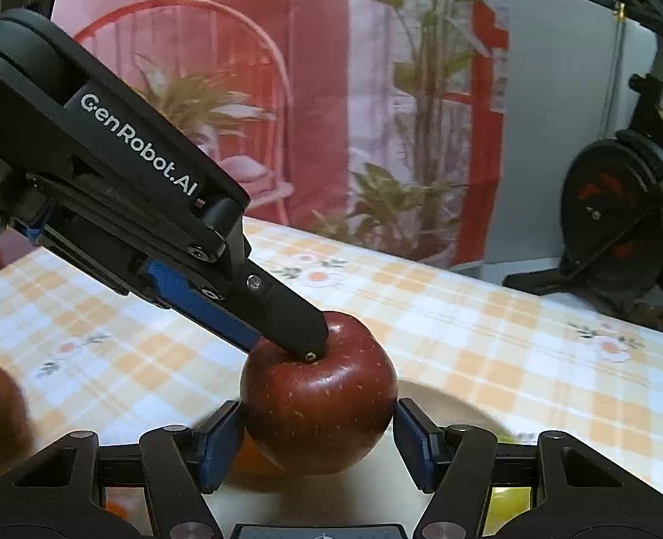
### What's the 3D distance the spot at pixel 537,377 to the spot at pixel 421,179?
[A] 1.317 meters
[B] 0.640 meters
[B]

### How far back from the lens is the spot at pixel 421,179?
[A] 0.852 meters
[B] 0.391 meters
[A]

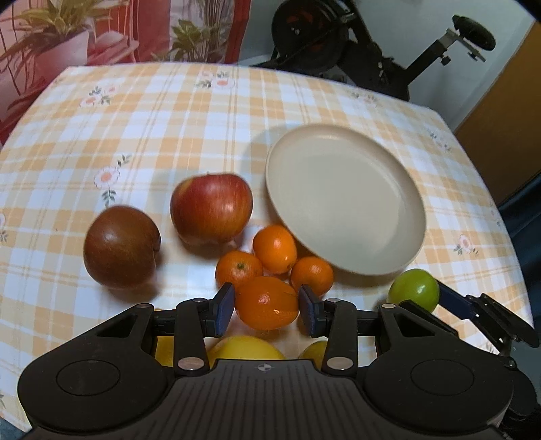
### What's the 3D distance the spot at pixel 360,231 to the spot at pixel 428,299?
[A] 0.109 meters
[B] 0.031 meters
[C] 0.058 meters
[A]

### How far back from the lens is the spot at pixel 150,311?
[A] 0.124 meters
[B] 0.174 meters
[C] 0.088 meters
[C]

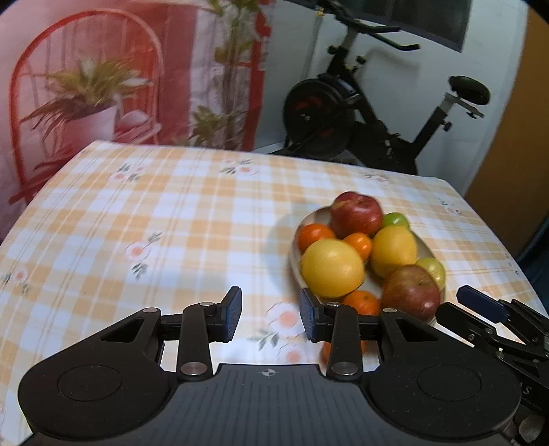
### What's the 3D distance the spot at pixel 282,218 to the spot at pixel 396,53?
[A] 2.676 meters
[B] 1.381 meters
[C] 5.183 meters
[B]

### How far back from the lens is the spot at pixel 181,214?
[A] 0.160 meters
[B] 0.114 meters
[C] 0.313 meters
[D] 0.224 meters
[C]

